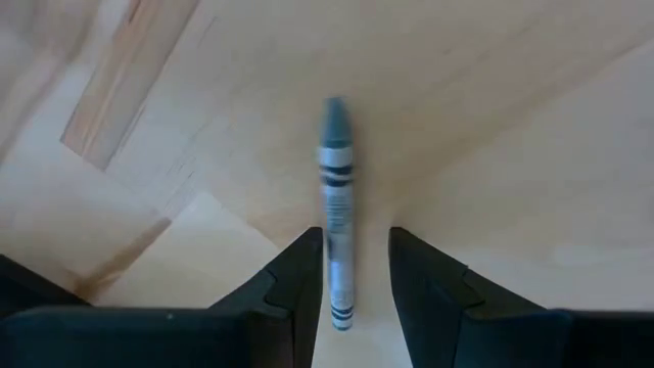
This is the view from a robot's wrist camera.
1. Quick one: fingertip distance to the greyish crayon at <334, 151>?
35 mm
